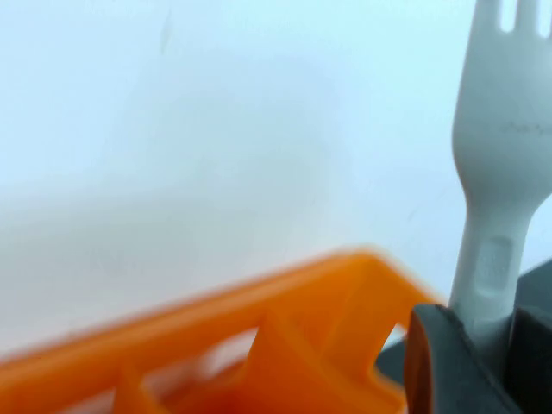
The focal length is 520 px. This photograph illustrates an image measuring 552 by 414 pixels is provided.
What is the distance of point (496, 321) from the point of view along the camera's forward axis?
0.11 metres

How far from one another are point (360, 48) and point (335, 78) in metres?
0.02

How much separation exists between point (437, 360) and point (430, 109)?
27.4 centimetres

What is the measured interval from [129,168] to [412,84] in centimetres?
18.0

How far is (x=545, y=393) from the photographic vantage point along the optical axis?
89 mm

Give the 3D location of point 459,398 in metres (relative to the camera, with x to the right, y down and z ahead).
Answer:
(0.026, 0.026, 0.075)

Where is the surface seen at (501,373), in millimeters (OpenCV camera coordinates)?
(45, 32, 105)

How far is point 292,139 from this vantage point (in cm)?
26.3

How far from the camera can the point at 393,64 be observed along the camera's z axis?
11.38 inches

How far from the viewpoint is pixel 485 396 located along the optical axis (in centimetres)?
7.5

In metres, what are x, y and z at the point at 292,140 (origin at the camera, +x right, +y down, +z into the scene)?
(0.010, -0.038, 0.264)

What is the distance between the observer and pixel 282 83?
0.794 feet

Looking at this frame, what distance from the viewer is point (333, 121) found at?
0.903 ft

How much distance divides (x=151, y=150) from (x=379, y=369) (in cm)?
28.9

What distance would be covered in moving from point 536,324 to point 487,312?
1.7 centimetres

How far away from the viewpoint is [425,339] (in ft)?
0.31

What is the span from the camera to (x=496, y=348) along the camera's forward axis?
0.350 ft
